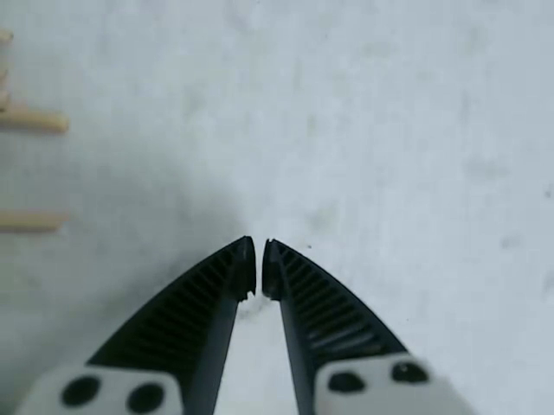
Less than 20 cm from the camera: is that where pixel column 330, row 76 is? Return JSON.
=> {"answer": true}
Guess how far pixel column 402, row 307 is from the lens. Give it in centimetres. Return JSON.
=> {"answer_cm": 18.1}
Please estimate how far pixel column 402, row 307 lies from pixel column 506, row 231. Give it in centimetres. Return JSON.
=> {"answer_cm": 7.0}
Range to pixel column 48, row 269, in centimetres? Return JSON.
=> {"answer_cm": 13.8}
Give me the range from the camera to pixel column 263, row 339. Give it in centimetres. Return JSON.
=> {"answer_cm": 16.1}
